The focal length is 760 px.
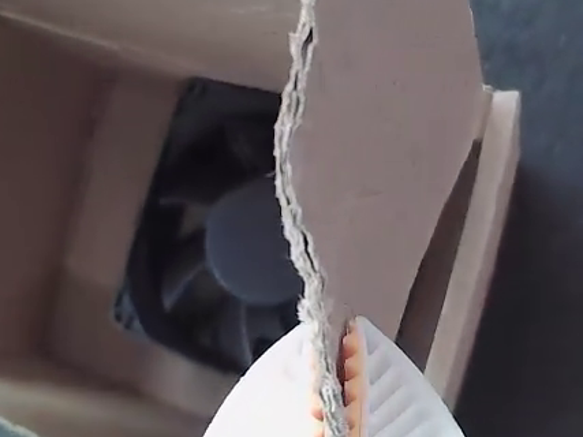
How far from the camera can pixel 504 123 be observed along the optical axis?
0.172m

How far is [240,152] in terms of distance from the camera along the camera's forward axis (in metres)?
0.260

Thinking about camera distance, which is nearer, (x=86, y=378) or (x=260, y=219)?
(x=260, y=219)

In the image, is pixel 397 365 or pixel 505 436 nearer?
pixel 397 365

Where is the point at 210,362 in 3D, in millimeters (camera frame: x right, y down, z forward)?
(-29, 52, 266)

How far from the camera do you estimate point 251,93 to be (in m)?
0.261

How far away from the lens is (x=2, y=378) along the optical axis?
24.6cm

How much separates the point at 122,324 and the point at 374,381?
152 millimetres

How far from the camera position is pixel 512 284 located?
0.824 feet

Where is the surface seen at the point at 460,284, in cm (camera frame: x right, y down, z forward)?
(3.9, 1.5, 17.0)

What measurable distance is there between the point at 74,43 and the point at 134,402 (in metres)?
0.136

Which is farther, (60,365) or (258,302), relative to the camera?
(60,365)

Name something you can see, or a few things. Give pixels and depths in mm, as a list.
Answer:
- black square cooling fan (215, 253): 252 mm

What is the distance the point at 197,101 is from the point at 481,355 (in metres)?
0.133

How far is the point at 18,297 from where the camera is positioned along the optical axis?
0.277 metres

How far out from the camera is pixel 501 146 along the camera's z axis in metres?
0.170

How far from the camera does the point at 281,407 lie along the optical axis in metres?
0.126

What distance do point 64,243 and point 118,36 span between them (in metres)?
0.100
